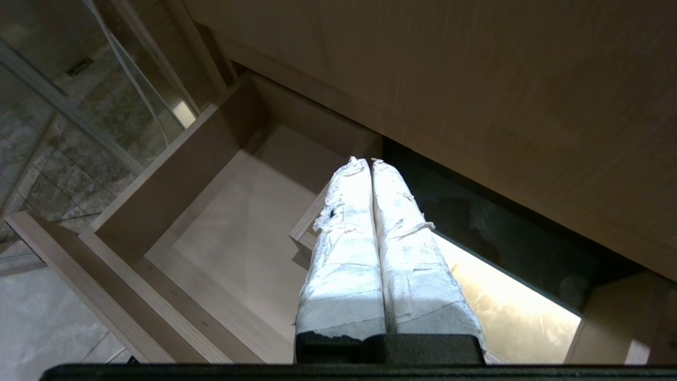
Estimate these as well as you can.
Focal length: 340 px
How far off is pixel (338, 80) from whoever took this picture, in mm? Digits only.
389

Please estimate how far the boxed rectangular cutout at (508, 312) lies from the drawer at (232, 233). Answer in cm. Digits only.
44.6

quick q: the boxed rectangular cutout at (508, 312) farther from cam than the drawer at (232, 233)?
nope

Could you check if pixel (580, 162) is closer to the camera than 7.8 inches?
nope

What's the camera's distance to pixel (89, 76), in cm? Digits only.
49.8

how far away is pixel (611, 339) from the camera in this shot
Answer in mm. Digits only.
388

